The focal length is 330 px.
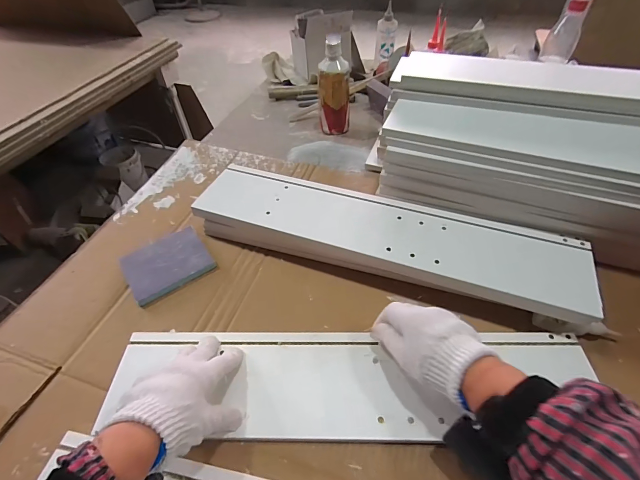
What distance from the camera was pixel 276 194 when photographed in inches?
21.12

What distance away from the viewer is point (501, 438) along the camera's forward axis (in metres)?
0.266

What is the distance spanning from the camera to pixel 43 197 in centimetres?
144.6

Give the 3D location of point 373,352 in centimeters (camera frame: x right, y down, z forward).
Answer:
(6.5, 13.8, 40.7)

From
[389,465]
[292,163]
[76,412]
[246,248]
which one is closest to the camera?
[389,465]

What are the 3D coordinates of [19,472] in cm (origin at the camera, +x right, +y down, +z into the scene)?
(-31.8, 24.6, 35.2)

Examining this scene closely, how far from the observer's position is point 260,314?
0.470 m

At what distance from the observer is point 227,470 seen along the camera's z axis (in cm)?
33.7

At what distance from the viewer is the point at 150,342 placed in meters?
0.427

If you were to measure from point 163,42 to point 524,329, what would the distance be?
59.95 inches

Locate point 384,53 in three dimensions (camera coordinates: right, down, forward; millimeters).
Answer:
(185, -537, 959)

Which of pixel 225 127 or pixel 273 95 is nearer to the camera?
pixel 225 127

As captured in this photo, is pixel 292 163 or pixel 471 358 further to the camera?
pixel 292 163

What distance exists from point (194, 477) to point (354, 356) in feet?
0.676

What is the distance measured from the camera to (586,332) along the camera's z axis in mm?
420

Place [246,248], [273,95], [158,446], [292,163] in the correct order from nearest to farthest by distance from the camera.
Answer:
[158,446] < [246,248] < [292,163] < [273,95]

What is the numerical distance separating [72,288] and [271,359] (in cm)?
33.6

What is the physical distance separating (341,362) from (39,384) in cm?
37.6

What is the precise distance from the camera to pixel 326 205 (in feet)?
1.688

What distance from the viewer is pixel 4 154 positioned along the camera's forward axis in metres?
0.893

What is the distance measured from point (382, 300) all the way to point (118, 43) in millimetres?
1706

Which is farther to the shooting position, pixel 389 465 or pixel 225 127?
pixel 225 127

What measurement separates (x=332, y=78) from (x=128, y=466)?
690 millimetres
